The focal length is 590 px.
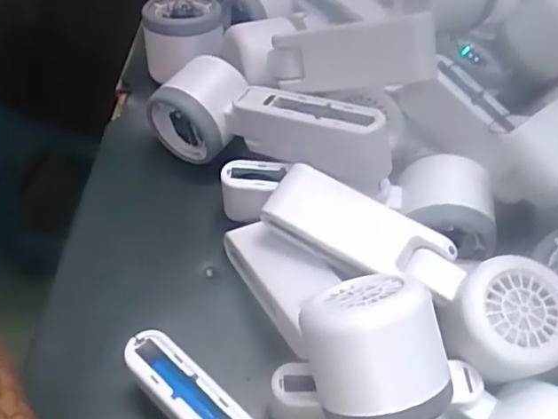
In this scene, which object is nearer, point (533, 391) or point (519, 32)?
point (533, 391)

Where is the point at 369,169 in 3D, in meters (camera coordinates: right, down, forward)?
(0.052, -0.023, 0.339)

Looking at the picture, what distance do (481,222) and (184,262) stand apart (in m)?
0.183

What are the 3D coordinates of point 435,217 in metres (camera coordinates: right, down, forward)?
(0.089, 0.004, 0.340)

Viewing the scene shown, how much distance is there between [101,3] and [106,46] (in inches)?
4.08

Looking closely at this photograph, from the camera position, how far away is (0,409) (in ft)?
0.795

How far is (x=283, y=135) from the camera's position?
35.7 cm

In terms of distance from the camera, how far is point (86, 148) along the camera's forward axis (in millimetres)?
861

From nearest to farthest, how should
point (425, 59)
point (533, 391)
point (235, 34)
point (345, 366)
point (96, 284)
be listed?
1. point (345, 366)
2. point (533, 391)
3. point (425, 59)
4. point (96, 284)
5. point (235, 34)

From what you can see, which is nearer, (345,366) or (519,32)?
(345,366)

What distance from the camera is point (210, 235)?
0.383 m

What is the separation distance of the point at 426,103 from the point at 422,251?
98 mm

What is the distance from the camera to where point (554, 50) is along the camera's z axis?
0.399 m

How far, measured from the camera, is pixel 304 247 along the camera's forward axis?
329 millimetres

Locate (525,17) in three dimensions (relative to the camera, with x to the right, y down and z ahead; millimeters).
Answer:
(163, -127, 396)

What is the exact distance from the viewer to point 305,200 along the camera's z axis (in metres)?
0.334

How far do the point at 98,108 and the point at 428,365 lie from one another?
70.8 cm

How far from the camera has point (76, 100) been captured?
82.9cm

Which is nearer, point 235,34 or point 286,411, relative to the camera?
point 286,411

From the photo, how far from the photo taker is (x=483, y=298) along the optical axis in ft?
0.942

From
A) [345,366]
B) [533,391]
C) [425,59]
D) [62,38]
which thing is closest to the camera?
[345,366]

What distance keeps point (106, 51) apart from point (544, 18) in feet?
1.596

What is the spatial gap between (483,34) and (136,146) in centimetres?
26.1
